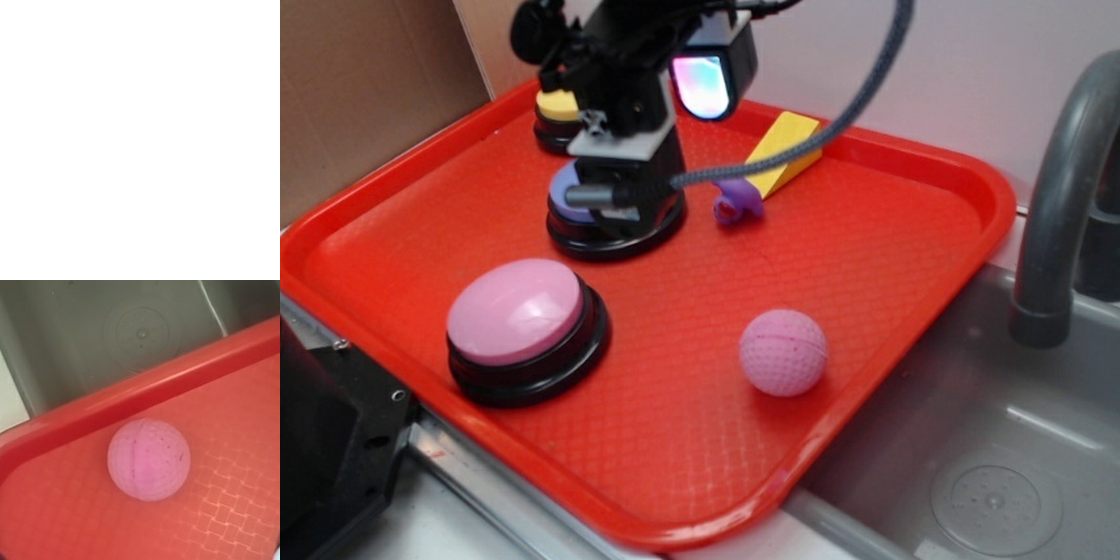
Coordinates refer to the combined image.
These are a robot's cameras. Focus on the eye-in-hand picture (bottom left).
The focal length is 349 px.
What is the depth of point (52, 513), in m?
0.190
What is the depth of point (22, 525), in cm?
18.9
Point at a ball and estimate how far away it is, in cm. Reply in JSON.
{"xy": [149, 460], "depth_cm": 16.3}
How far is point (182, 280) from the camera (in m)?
0.210
